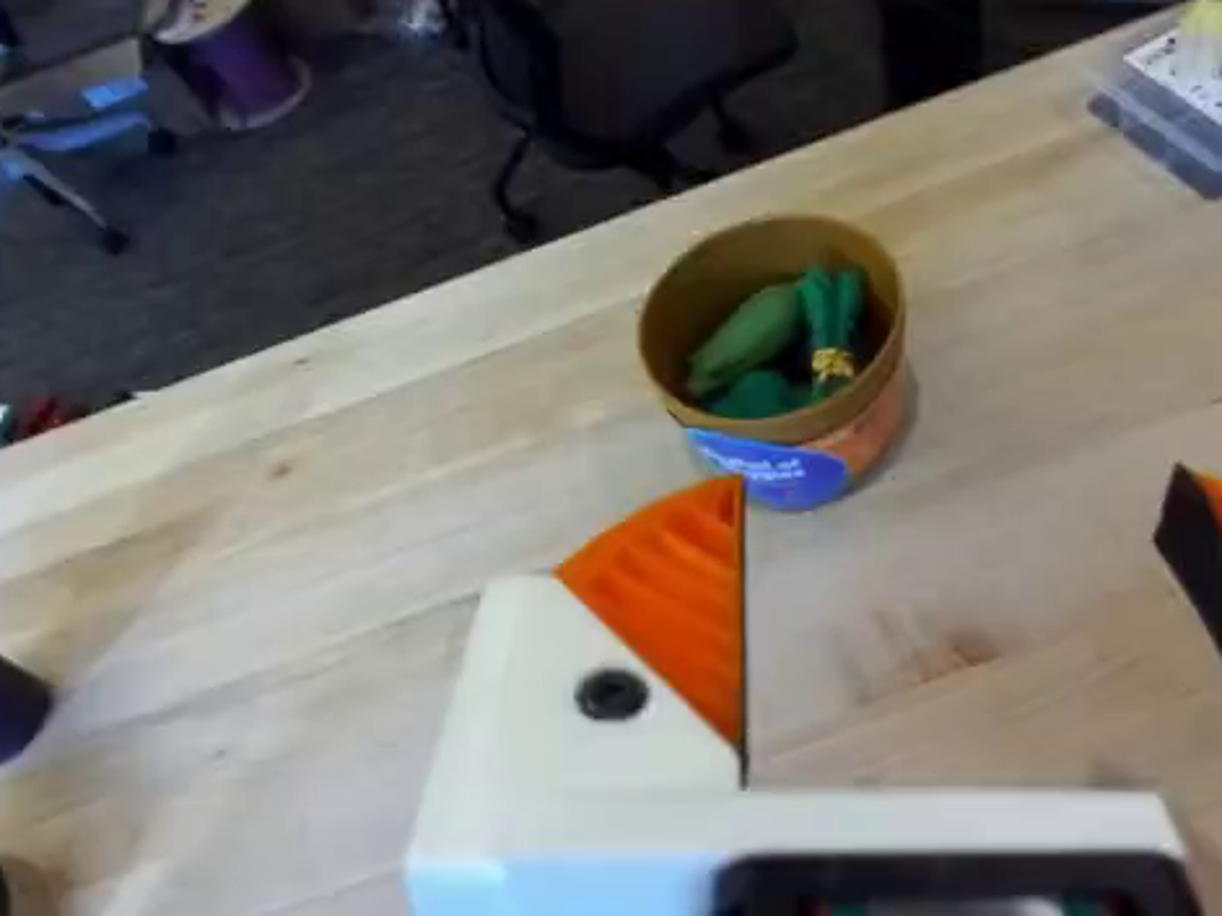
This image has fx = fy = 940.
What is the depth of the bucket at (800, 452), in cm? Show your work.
Physical span ≈ 15.8 cm
Edges: (712, 233), (869, 468)
Span in the image = √((869 - 712)² + (468 - 233)²) = 283 px
Distance = focal length · physical span / span in the image = 940 · 15.8 / 283 = 52.5 cm
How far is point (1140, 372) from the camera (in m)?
0.52
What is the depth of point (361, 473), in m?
0.64
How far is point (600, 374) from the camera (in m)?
0.62
